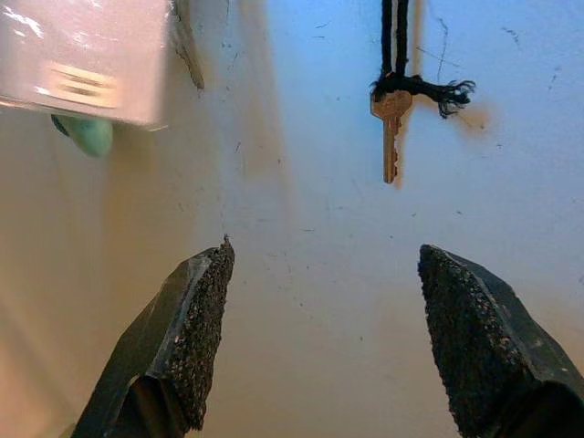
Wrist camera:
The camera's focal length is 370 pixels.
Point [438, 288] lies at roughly 10.0 cm from the camera.
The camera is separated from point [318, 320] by 24.5 cm.
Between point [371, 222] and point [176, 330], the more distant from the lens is point [371, 222].
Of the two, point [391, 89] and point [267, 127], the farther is point [267, 127].
